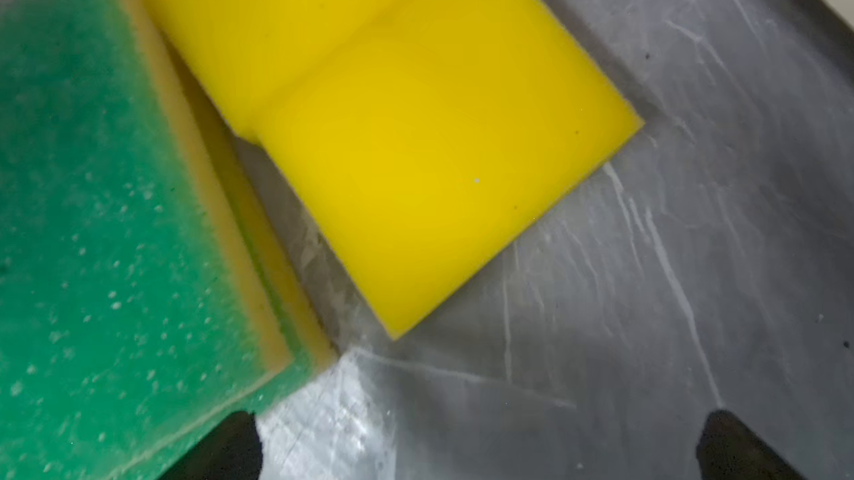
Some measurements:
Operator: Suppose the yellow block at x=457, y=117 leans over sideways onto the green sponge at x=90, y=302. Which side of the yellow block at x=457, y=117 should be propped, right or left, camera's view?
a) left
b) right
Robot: a) left
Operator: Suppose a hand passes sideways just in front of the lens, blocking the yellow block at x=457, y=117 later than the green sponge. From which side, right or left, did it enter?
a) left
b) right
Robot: a) left
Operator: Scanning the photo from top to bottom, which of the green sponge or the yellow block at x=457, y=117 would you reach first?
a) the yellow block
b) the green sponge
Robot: a) the yellow block
